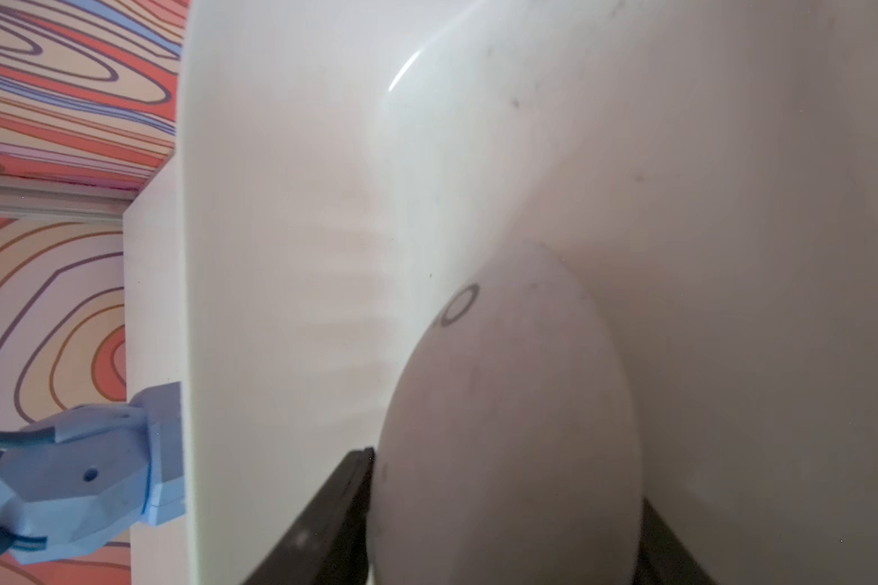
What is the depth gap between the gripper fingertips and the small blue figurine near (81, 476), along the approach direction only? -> 0.037 meters
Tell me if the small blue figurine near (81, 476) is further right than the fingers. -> Nope
